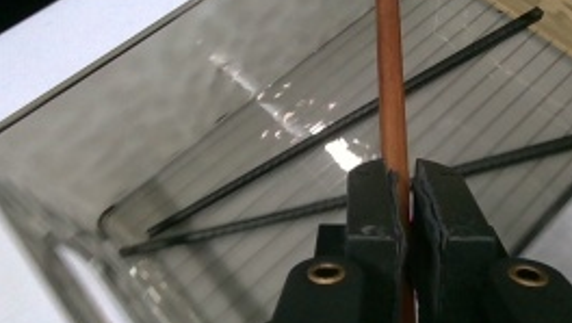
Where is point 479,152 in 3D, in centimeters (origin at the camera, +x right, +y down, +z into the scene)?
(9.5, -0.4, 22.1)

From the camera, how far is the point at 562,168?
0.209m

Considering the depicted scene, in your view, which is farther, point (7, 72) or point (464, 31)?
point (7, 72)

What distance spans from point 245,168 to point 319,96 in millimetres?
55

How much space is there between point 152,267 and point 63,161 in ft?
0.196

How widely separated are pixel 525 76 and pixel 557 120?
1.18 inches

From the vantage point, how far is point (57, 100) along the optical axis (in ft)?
0.611

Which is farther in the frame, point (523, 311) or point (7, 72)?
point (7, 72)

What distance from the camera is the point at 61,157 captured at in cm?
20.5

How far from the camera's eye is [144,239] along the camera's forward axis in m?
0.233

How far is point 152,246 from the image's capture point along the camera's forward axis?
22.8 centimetres

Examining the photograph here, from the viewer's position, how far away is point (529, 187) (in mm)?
208

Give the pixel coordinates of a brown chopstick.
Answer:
(391, 42)

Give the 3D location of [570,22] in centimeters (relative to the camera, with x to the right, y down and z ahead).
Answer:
(15.3, -7.5, 23.4)

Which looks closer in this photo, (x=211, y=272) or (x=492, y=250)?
(x=492, y=250)

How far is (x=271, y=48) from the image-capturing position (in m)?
0.244

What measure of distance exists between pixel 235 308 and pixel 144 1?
0.672 feet

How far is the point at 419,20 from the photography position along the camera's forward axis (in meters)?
0.265
